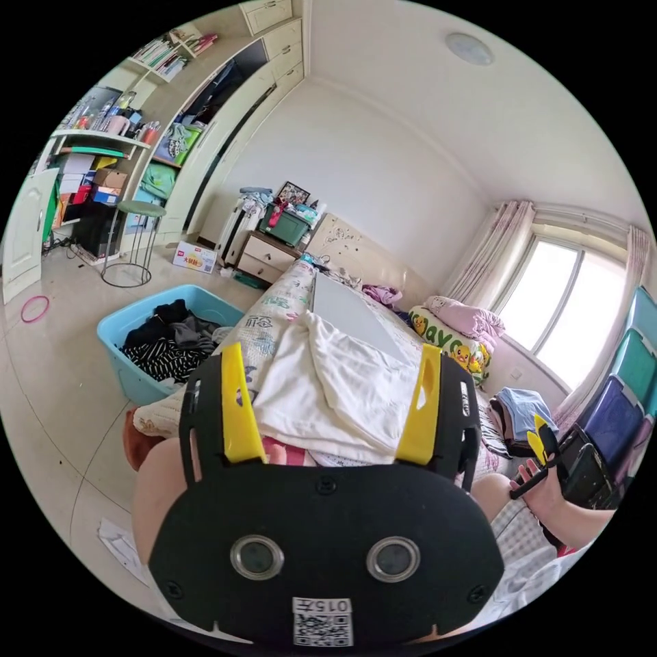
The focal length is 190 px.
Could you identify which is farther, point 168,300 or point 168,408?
point 168,300

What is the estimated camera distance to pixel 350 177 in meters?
2.536

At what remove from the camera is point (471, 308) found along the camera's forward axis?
1.826m

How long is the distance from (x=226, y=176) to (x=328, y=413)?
3800 millimetres

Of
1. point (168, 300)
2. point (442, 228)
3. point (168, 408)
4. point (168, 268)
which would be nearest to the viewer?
point (168, 408)

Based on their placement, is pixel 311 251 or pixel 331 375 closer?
pixel 331 375

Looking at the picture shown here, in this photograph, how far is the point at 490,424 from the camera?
0.915m

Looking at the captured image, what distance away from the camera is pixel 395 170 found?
247.7 cm

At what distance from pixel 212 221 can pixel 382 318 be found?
10.636 feet

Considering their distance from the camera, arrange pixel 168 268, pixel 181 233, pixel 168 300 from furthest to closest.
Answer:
pixel 181 233, pixel 168 268, pixel 168 300

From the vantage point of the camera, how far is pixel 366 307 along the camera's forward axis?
72.52 inches

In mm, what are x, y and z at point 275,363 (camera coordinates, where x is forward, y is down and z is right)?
(381, 59, -112)

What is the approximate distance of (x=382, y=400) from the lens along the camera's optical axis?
18.57 inches

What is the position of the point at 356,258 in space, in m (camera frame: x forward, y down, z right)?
(3.027, -1.269, 0.431)

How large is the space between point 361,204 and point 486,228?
2.637 m

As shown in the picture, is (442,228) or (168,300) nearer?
(168,300)

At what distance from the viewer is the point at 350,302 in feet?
5.157

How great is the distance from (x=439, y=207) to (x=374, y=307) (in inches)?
102.67

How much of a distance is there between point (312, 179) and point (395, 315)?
2.591 m

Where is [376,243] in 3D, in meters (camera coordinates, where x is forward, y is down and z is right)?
(3.035, -1.574, 0.800)

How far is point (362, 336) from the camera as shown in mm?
922

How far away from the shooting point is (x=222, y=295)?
6.013 feet

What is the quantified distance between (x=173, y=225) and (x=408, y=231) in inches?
149.18
